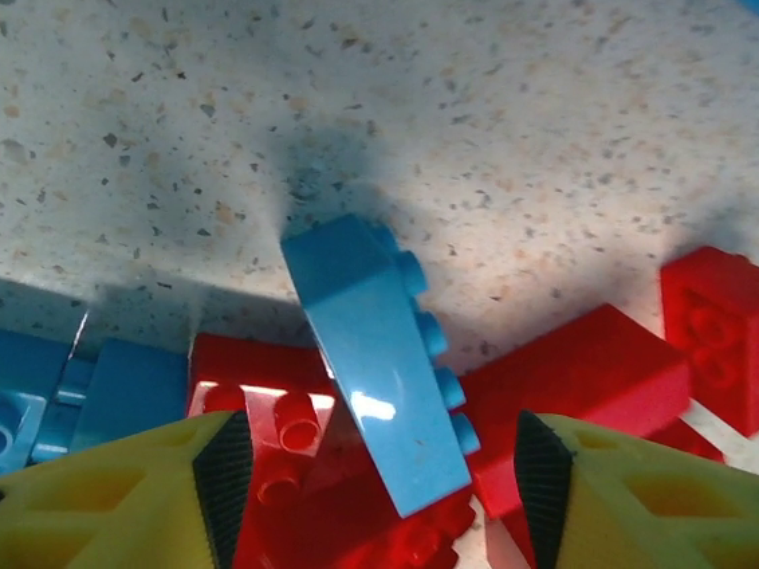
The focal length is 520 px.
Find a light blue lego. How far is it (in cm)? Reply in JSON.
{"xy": [357, 283], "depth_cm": 9.6}
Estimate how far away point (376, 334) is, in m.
0.101
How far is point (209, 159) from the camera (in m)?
0.110
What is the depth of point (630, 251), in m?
0.155
